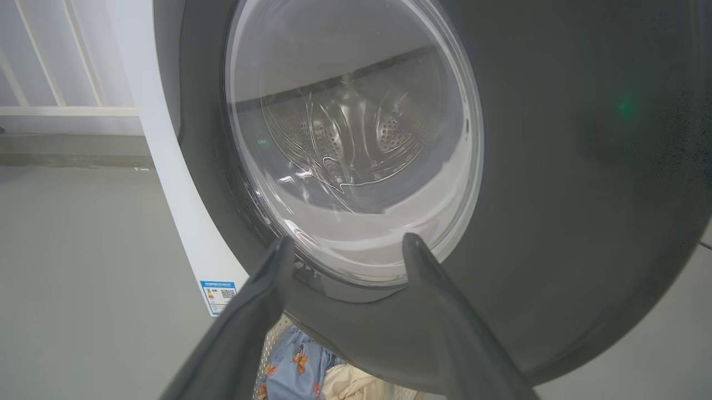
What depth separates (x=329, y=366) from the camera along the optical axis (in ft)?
1.57

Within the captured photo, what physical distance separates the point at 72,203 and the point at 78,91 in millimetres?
494

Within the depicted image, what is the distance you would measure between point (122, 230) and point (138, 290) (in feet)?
0.96

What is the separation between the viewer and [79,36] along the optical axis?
962 mm

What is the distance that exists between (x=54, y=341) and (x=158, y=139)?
0.53 meters

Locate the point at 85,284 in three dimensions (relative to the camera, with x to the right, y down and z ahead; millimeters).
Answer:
(-658, 225, 645)

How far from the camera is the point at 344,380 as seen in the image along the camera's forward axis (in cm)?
44.3

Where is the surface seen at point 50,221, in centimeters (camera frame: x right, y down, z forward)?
(-97.8, 9.1, 83.8)

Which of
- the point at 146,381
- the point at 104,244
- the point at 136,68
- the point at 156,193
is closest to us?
the point at 136,68

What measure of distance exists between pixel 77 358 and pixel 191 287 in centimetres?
23.4

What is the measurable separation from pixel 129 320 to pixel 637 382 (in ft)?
3.53

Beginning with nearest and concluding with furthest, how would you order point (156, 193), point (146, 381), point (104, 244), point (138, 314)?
1. point (146, 381)
2. point (138, 314)
3. point (104, 244)
4. point (156, 193)

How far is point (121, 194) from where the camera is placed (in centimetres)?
99.6

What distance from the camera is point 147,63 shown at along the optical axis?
1.080ft

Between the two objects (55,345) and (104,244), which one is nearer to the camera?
(55,345)

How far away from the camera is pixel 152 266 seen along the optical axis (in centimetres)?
71.4

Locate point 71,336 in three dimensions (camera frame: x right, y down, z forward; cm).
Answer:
(-58.2, 29.8, 53.1)

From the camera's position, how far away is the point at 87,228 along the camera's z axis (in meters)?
0.82

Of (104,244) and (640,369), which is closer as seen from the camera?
(640,369)

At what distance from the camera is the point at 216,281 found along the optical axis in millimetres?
529

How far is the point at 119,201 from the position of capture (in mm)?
957

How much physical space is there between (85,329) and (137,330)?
111 mm

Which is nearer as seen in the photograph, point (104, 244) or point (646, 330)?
point (646, 330)
